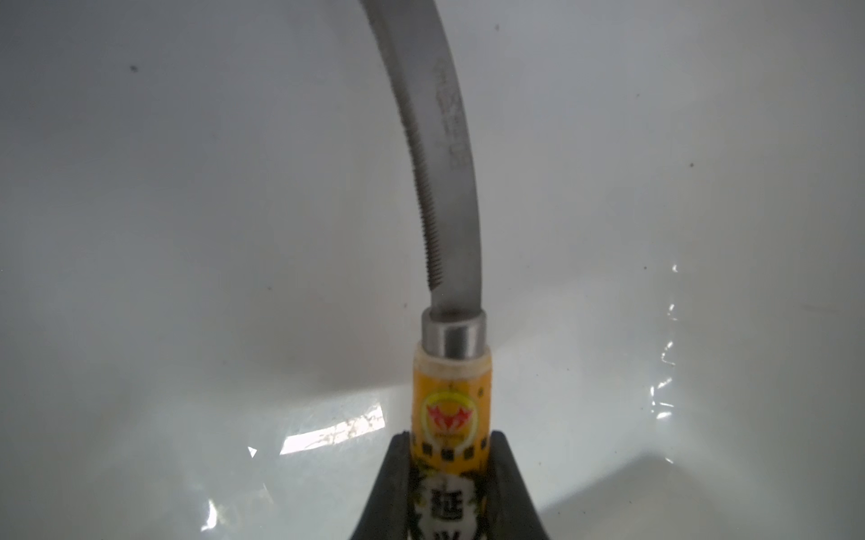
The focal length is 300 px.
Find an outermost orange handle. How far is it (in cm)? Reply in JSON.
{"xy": [446, 514], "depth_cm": 6.6}
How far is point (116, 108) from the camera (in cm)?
7.6
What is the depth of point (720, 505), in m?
0.130
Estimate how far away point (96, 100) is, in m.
0.075
